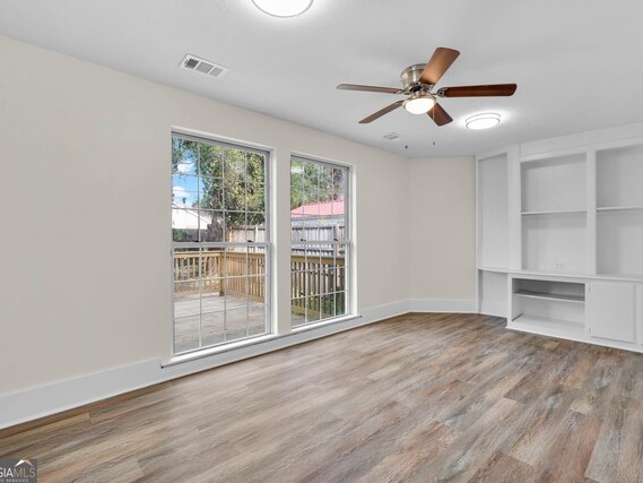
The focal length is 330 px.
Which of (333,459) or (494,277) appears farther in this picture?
(494,277)

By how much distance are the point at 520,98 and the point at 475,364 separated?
271 cm

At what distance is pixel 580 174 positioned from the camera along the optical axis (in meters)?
4.56

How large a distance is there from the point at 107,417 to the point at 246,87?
9.55ft

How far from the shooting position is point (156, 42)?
2.38 meters

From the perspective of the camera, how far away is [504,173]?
534 centimetres

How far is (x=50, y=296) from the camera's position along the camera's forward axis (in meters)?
2.51

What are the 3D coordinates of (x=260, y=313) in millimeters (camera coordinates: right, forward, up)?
(-727, 3973, -865)

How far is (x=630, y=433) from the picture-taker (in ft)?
7.07

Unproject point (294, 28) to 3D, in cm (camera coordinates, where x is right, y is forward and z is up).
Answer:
(-18, 219, 140)

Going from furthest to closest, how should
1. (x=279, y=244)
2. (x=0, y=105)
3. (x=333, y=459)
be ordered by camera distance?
(x=279, y=244) > (x=0, y=105) > (x=333, y=459)

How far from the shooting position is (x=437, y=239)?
5.70 m

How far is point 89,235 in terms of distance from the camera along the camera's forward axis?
2690mm

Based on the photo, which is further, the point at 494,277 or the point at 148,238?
the point at 494,277

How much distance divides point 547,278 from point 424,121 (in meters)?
2.67

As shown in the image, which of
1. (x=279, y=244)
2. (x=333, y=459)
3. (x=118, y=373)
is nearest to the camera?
(x=333, y=459)

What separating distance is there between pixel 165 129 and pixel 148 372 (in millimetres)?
2202

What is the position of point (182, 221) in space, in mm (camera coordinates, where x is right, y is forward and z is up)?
(-1377, 3309, 201)

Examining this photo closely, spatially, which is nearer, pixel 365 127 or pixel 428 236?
pixel 365 127

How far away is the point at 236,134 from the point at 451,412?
3239 millimetres

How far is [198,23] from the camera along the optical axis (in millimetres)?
2169

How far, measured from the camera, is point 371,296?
5098mm

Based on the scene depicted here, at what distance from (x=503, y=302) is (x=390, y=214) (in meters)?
2.33
